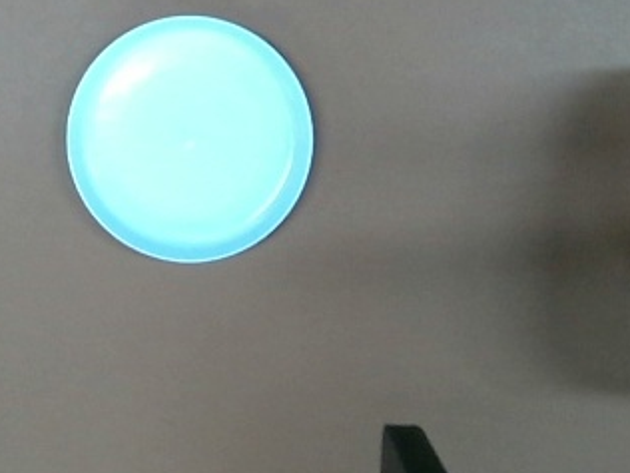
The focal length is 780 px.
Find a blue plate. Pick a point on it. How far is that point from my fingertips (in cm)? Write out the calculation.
Where the fingertips would meet: at (153, 468), depth ≈ 16.4 cm
Blue plate: at (188, 122), depth ≈ 59.1 cm
Ahead = object depth - fingertip depth = 59.1 - 16.4 = 42.7 cm
Right of the fingertips ≈ 0.0 cm
Down from the fingertips ≈ -10.3 cm
Total distance = √(ahead² + right² + down²) = √(42.7² + 0.0² + (-10.3)²) = 43.9 cm
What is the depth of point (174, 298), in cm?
61.5
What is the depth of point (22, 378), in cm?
62.7
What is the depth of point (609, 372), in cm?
60.9
